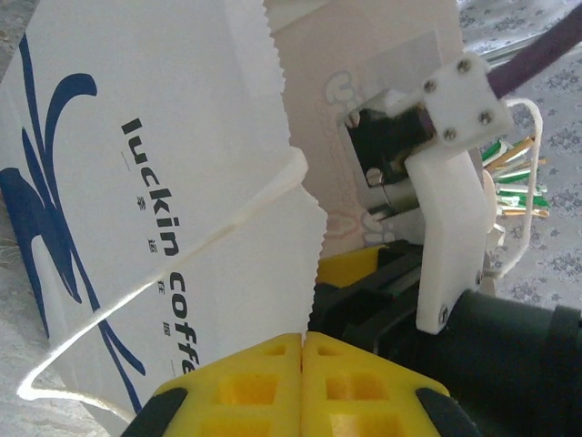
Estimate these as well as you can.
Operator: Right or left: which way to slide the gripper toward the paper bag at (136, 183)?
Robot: Going by the photo, left.
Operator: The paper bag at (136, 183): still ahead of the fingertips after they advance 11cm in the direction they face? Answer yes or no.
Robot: no
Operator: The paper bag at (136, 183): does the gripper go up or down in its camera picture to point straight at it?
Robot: Shift up.
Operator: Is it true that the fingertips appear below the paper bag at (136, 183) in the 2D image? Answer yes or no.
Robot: Yes.
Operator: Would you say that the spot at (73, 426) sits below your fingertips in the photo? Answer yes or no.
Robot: Yes.
